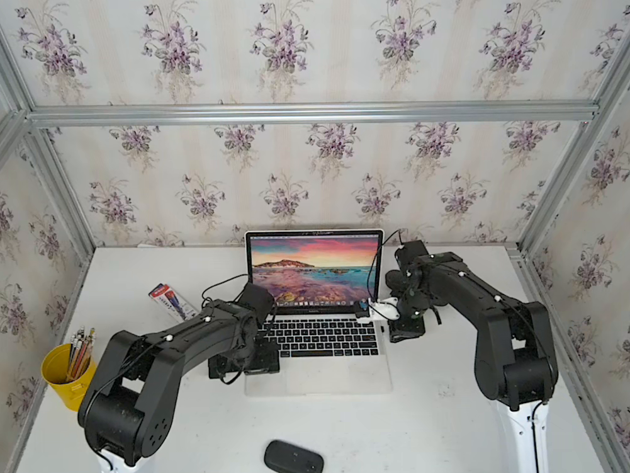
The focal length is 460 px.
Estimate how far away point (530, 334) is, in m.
0.630
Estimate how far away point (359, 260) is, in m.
1.004
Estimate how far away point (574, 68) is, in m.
0.928
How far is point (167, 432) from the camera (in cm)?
55.4
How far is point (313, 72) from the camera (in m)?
0.933
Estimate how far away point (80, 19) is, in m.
0.845
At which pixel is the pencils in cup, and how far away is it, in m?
(81, 349), 0.840 m
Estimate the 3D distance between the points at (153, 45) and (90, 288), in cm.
58.3
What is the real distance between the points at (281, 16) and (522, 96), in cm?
52.8
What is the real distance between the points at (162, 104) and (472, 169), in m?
0.732
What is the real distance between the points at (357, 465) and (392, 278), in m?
0.456
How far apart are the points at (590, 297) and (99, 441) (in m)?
1.060
